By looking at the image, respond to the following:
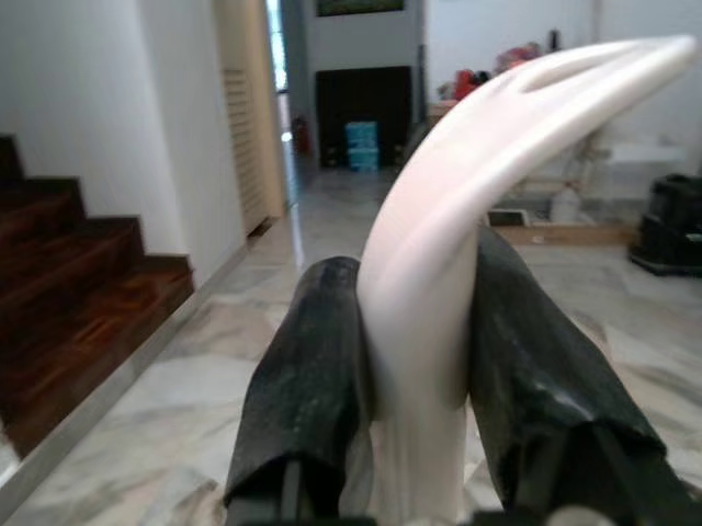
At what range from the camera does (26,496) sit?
0.98 metres

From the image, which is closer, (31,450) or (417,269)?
(417,269)

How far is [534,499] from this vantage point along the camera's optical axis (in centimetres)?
8.3

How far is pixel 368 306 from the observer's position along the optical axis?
73mm

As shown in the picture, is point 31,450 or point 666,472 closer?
point 666,472

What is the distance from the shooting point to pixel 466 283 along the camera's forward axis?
0.07m

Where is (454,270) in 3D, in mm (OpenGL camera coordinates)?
(15, -2, -65)

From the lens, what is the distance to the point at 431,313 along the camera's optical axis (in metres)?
0.07

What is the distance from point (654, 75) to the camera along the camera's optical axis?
0.254ft

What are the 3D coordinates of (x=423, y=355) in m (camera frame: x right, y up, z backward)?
(0.011, -0.015, -0.069)

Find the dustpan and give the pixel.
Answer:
(461, 207)

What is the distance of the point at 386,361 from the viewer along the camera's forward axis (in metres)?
0.07

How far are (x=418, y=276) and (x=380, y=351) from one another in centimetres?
1.5

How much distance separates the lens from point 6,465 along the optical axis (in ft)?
3.11

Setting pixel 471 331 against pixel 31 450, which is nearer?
pixel 471 331

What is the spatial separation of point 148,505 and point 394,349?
1.13 meters
